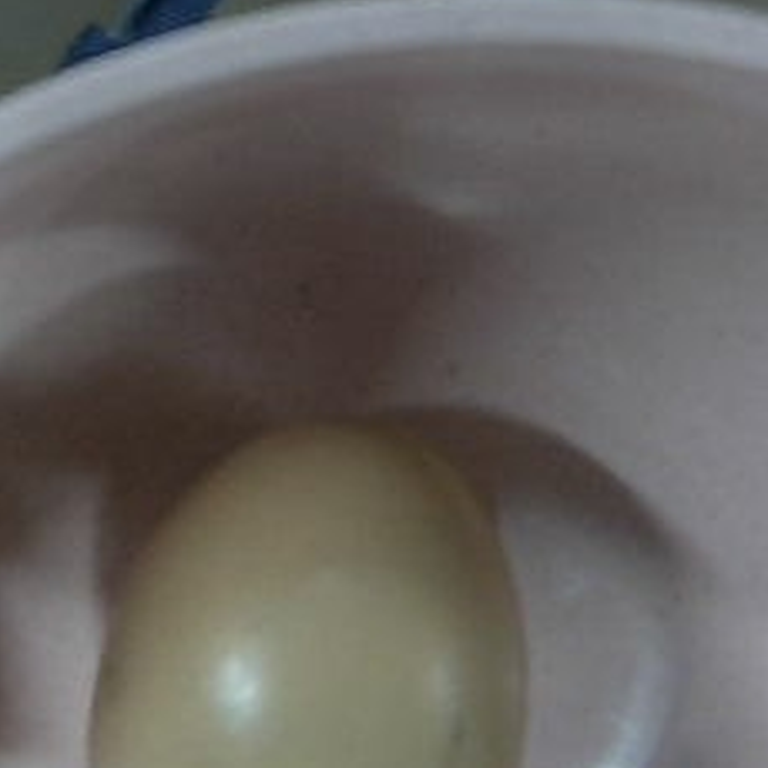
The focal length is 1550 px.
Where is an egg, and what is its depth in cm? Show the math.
Location: (310, 665)
Edges: (92, 722), (521, 722)
Span in the image = 521 - 92 = 429 px
Physical span ~ 4.2 cm
Depth = focal length * physical span / span in the image = 1550 * 4.2 / 429 = 15.2 cm
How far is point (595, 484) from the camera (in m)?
0.17
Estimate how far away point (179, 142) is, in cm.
14.6
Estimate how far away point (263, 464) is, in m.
0.15
